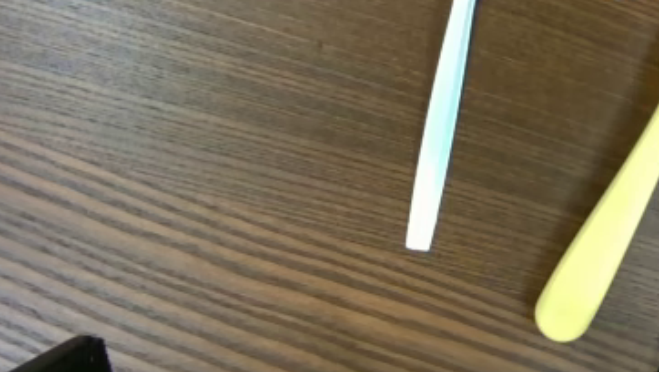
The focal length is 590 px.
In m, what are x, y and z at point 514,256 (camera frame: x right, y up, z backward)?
(0.070, -0.026, -0.219)

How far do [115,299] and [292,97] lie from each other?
3.71 inches

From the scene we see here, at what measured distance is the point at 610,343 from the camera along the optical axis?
222mm

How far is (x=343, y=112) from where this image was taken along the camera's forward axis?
21.5 centimetres

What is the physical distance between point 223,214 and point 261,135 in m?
0.031

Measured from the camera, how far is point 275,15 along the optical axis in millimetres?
213

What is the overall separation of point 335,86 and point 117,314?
11.1cm

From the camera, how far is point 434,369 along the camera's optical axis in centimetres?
22.2

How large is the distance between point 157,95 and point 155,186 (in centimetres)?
3.2

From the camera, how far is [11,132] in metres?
0.215

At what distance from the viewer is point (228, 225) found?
217 mm

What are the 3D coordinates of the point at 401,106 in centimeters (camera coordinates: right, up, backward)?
(2.7, 2.9, -21.5)

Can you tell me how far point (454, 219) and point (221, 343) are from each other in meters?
0.095

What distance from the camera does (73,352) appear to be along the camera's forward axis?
9.2 centimetres

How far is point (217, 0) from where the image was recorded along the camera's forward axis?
0.696 feet

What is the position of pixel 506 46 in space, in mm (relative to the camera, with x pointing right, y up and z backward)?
(67, 52, -214)

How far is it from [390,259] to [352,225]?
0.019m

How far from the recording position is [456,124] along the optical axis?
8.50 inches
